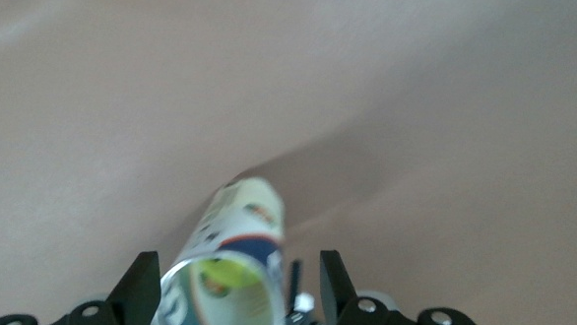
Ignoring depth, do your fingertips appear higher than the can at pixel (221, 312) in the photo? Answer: Yes.
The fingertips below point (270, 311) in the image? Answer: No.
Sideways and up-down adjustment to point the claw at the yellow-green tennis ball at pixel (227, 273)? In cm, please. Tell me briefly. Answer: 1.3 cm to the left and 5.3 cm down, roughly.
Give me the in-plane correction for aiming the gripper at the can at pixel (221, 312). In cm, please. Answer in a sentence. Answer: Jog 1.7 cm to the left and 7.1 cm down.
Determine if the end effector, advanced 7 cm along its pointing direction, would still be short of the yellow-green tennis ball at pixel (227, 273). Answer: yes
